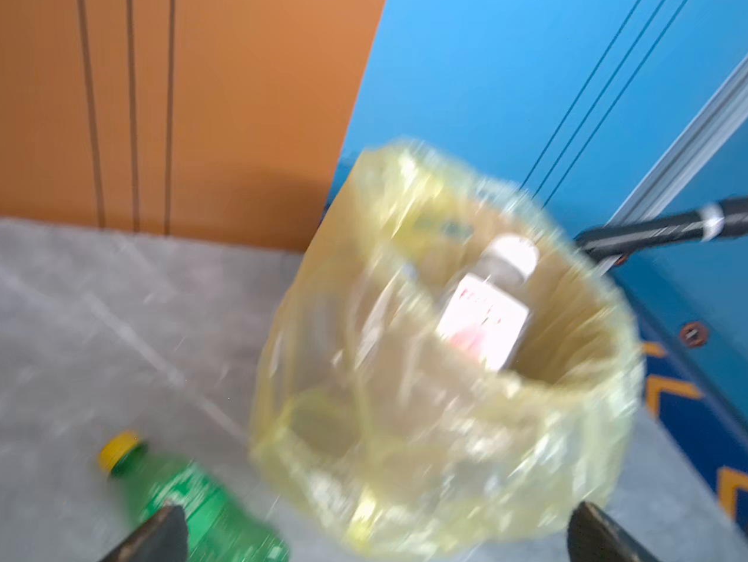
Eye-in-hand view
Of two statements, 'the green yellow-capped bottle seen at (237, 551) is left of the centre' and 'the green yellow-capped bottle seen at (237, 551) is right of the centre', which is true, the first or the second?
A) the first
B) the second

A)

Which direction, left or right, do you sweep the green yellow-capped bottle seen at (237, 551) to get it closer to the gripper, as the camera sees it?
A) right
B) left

A)

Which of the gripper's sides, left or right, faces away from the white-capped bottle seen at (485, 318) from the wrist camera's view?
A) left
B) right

A)

